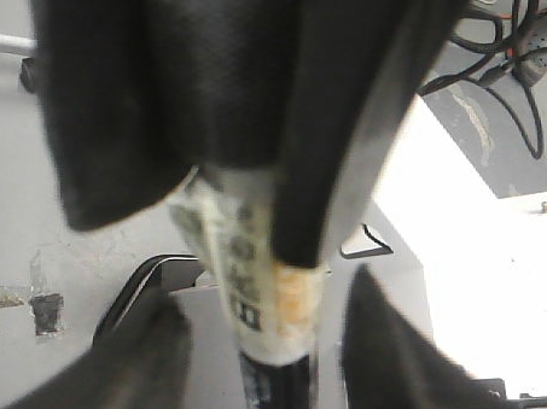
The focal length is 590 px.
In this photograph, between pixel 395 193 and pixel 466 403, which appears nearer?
pixel 466 403

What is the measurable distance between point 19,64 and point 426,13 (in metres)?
1.173

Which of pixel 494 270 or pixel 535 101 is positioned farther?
pixel 535 101

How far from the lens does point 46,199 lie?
103.9 centimetres

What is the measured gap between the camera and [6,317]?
3.138ft

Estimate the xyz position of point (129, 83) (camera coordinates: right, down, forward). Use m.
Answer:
(-0.017, -0.014, 0.068)

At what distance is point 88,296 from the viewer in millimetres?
1019

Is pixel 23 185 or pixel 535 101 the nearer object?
pixel 23 185

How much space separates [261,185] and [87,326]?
100.0 cm

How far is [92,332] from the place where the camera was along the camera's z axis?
100.4 centimetres

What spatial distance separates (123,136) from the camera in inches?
2.78

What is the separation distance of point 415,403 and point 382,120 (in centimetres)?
3.7

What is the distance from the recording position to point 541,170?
1.479 metres

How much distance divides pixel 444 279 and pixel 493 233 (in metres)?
0.066

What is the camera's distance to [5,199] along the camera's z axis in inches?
39.76

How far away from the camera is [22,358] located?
94.9 cm

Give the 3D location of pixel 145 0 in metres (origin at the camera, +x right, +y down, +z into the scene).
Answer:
(-0.014, -0.022, 0.063)
